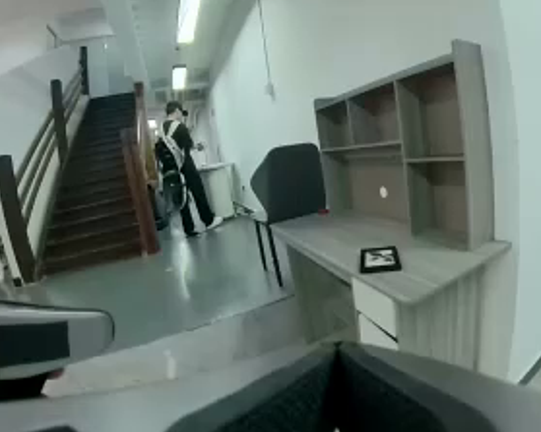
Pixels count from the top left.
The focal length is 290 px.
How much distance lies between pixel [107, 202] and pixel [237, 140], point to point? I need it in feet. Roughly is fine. approx. 6 feet
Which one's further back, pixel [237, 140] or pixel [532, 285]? pixel [237, 140]
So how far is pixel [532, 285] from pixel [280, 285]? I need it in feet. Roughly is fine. approx. 4 feet
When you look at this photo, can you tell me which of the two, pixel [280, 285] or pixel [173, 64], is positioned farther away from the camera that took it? pixel [173, 64]
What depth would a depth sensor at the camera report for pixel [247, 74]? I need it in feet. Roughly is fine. approx. 9 feet
